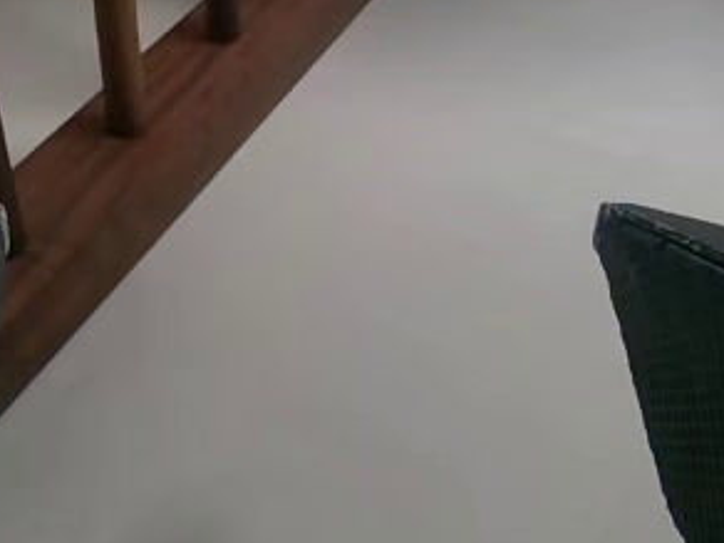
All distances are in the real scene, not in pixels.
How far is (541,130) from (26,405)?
0.412 feet

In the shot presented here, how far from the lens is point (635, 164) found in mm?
217

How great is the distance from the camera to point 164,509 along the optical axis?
15.2 cm

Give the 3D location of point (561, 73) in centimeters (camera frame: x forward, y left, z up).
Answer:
(23.8, -4.7, 4.7)

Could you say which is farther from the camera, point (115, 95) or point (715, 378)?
point (115, 95)

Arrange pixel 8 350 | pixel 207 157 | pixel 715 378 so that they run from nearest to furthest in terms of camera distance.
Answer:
pixel 715 378 < pixel 8 350 < pixel 207 157

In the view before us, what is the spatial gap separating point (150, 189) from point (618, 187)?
97mm

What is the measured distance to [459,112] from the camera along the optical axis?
0.738 feet

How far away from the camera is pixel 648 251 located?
0.321ft

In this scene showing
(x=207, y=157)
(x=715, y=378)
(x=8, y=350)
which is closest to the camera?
(x=715, y=378)

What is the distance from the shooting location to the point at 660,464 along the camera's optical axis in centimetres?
10.0

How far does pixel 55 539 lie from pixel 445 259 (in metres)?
0.089

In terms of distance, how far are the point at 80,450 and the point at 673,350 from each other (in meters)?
0.099

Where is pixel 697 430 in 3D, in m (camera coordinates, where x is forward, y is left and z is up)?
(0.091, -0.028, -0.013)

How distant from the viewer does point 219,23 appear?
0.205 meters

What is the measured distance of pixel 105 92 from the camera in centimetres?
17.7

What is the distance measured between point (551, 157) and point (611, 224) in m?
0.114

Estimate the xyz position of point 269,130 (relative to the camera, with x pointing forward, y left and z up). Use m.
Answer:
(0.216, 0.021, 0.031)

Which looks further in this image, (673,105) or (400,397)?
(673,105)

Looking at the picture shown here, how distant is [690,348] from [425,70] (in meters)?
0.154

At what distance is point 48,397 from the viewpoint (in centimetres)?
16.4

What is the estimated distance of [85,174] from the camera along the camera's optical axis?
176mm

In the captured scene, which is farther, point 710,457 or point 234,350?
point 234,350
